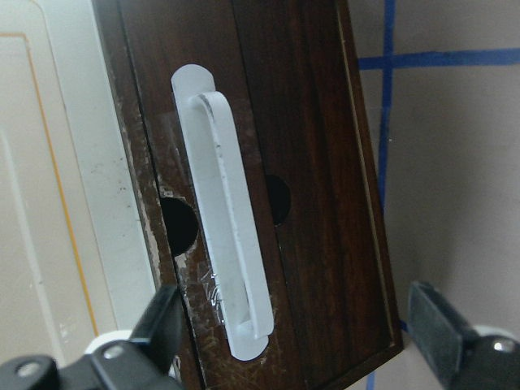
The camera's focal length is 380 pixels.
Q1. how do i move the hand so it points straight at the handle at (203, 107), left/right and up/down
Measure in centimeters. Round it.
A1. 5 to the left, then 7 up

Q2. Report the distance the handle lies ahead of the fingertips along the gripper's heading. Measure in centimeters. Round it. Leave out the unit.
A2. 10

